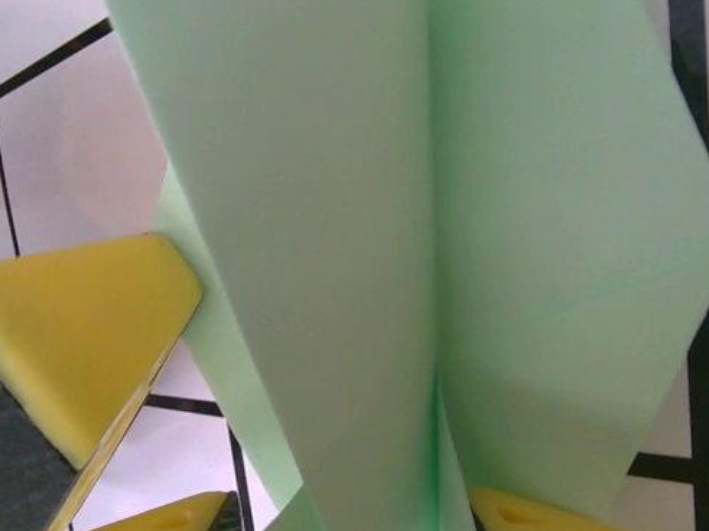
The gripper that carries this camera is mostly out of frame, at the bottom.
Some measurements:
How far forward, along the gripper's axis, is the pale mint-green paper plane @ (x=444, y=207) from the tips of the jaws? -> About 18 mm
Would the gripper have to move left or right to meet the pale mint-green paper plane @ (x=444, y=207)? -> Right
